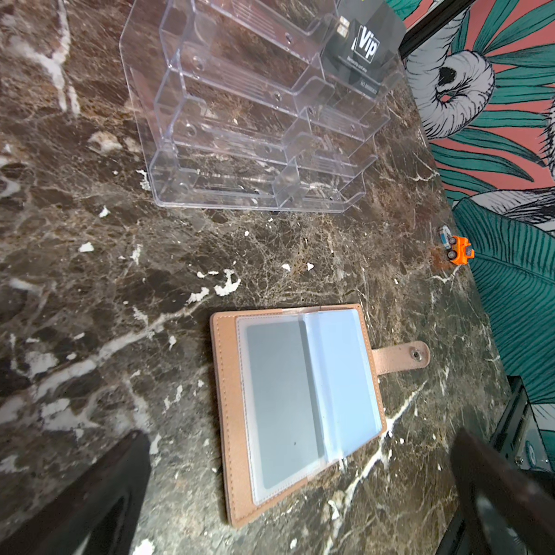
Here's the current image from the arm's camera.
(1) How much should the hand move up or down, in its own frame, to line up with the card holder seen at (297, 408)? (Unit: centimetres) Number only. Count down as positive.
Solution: 7.9
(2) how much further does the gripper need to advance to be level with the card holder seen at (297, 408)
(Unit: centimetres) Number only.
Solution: 8.0
